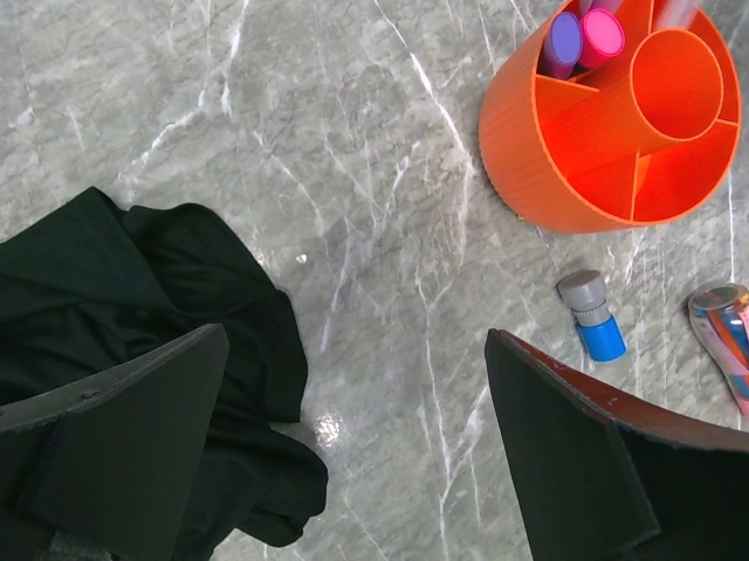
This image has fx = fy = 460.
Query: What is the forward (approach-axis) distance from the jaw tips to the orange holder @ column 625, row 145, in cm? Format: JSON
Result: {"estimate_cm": 15.3}
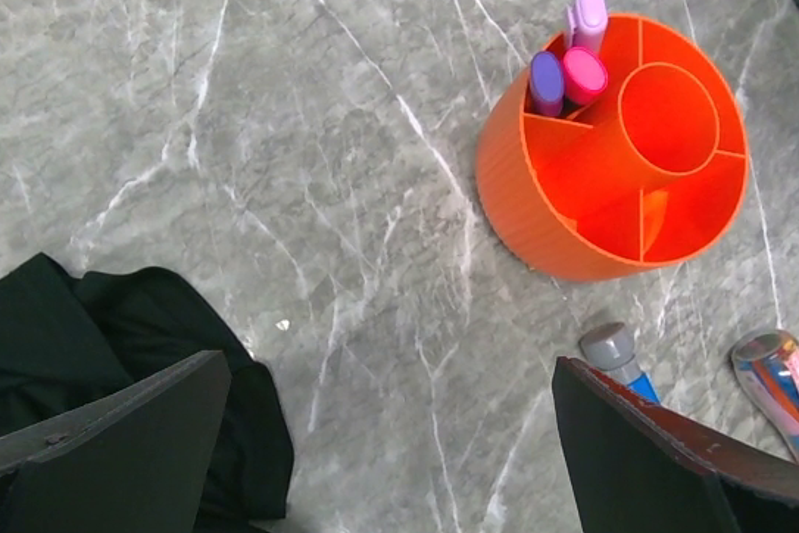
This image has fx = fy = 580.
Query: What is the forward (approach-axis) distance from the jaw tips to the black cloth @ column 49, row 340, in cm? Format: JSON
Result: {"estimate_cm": 8.3}
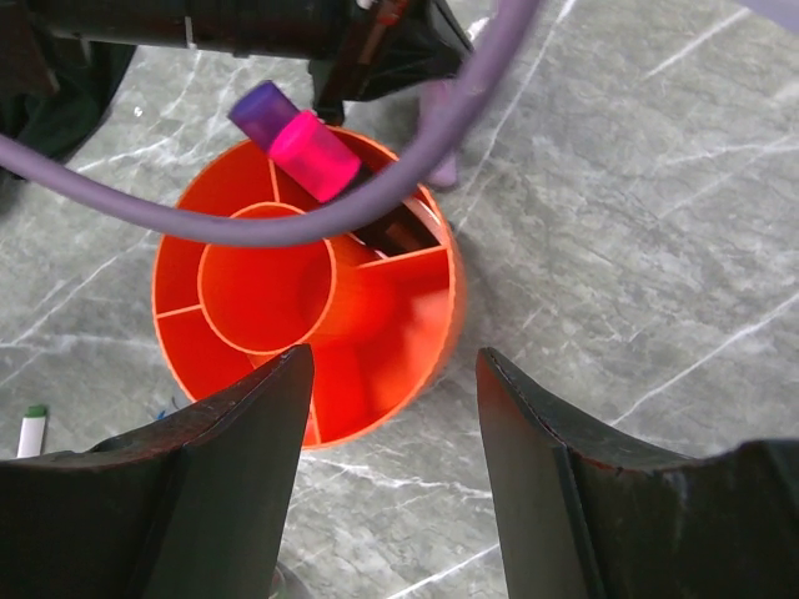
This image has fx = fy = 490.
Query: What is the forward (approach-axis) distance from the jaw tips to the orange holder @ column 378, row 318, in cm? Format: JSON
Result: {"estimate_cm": 7.6}
